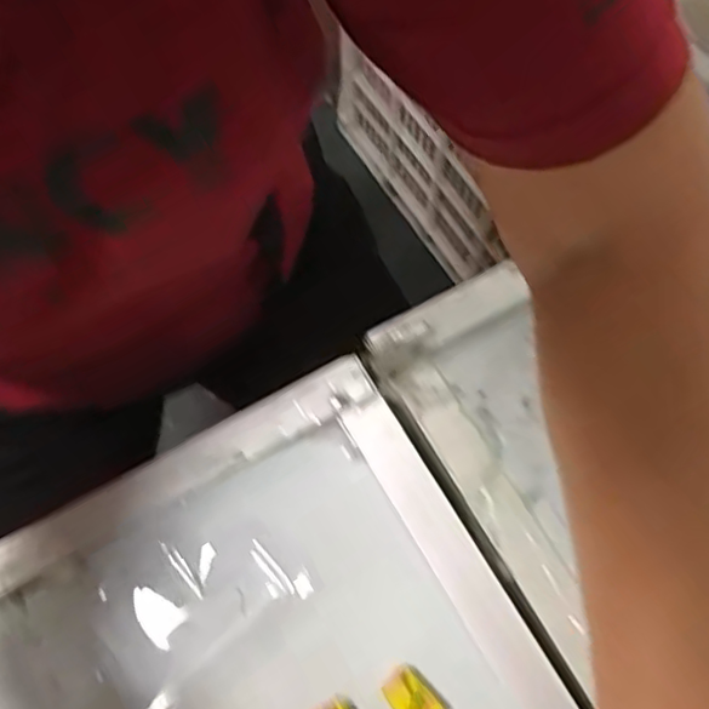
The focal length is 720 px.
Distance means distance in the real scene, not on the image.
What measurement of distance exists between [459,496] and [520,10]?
0.780ft

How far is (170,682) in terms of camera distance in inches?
12.85

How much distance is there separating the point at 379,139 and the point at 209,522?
36.61 inches

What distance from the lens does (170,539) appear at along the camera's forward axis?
352 mm

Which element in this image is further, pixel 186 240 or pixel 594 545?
pixel 186 240

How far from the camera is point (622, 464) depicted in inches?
9.36

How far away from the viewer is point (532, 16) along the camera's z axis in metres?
0.19

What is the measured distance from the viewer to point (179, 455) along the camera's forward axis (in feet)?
1.23

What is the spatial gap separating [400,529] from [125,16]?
0.847 feet

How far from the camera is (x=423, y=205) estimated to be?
116.7 centimetres

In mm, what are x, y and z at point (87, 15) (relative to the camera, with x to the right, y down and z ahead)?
(-76, -97, 199)

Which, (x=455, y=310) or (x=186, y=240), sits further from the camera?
(x=455, y=310)

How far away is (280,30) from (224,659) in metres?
0.27

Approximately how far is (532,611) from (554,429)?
4.81 inches

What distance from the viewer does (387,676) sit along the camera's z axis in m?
0.33

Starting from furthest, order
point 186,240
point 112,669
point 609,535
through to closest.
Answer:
point 112,669
point 186,240
point 609,535

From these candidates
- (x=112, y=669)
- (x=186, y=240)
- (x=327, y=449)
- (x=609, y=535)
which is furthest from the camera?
(x=327, y=449)

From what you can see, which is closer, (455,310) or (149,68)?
(149,68)

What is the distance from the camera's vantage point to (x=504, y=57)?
203mm

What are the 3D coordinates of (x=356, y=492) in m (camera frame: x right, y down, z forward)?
(0.001, 0.071, 0.367)

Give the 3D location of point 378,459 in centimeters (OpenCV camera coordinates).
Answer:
(1.2, 5.5, 37.3)

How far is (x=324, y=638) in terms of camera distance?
33.8 centimetres

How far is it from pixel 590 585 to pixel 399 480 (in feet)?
0.43
